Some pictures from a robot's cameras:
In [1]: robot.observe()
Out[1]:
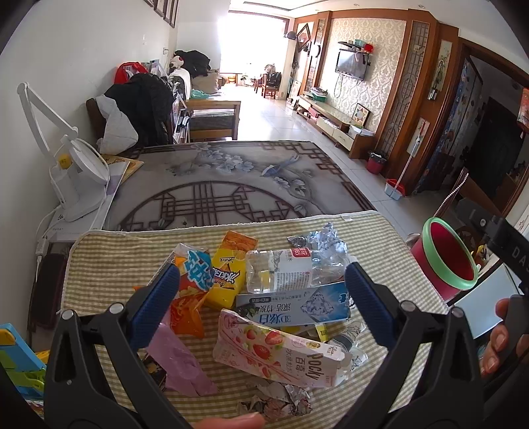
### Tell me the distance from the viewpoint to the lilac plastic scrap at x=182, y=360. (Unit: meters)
0.160

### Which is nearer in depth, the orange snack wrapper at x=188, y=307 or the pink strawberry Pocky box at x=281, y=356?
pink strawberry Pocky box

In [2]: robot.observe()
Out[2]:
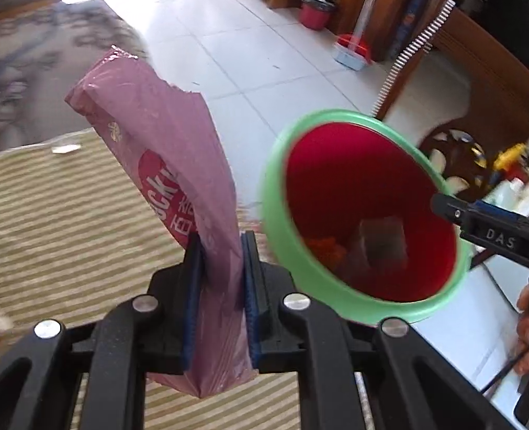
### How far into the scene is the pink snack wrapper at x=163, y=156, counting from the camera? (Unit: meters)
0.089

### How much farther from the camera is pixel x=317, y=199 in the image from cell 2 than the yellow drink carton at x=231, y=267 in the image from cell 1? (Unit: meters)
0.153

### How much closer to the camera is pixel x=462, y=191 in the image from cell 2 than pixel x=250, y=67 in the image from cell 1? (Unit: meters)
3.663

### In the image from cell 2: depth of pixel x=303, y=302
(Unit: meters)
0.084

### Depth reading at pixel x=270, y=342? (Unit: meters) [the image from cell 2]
0.074

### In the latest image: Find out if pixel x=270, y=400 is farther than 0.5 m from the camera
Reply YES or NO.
NO

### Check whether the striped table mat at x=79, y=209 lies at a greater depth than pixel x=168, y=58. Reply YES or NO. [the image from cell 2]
NO

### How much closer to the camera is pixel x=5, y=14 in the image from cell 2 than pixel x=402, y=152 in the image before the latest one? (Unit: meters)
0.894

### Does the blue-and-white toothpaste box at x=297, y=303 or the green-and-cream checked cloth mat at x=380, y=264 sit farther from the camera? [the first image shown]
green-and-cream checked cloth mat

